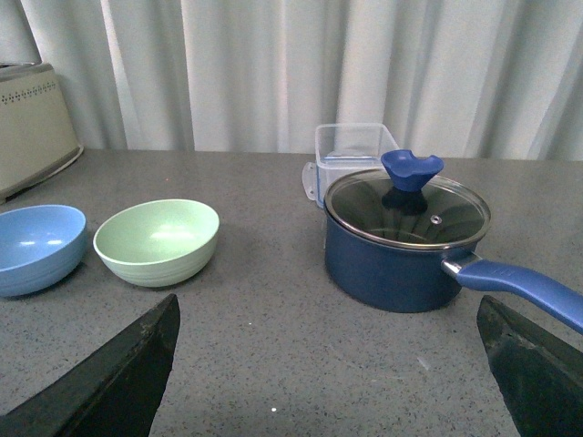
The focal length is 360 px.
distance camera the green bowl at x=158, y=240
I'd say 45.9cm.

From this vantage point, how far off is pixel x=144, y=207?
Somewhere near 45.1cm.

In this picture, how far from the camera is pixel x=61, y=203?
Around 58.0cm.

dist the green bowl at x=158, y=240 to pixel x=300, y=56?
Roughly 43.7cm.

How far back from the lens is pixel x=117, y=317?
Around 36.7cm.

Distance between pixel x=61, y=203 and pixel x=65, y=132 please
About 20.6cm apart.

